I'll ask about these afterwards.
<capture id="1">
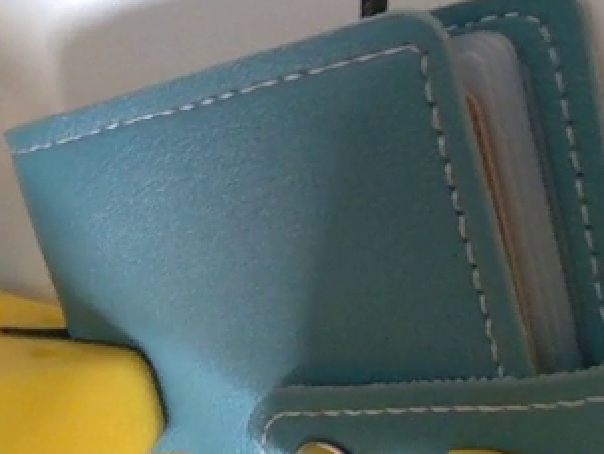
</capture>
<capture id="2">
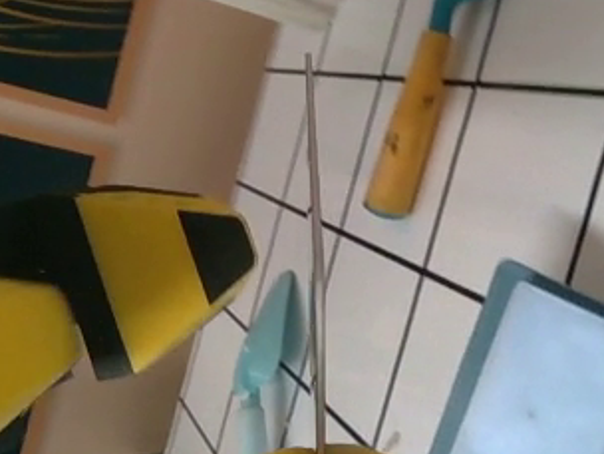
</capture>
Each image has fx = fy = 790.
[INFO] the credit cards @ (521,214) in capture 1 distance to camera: 0.084 metres
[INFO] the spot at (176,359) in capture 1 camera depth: 0.111 metres
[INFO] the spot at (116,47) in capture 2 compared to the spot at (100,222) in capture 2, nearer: the spot at (100,222) in capture 2
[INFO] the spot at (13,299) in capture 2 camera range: 0.147 metres
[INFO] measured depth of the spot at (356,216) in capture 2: 0.484 metres
